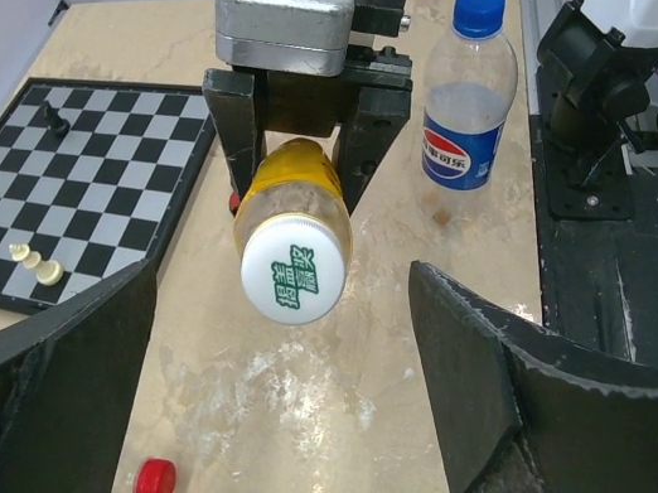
Tell me: does a rightward step of the gripper take it toward the red cap near 158,473? no
In terms of distance from the camera, is the red cap near 158,473 closer or farther than the white cap near 293,259? farther
Which way along the image's horizontal axis does the yellow bottle need to go to meet the red cap near 158,473? Reply with left or right. left
In the picture, would the red cap near 158,473 be moved right or left to get to the white cap near 293,259? right
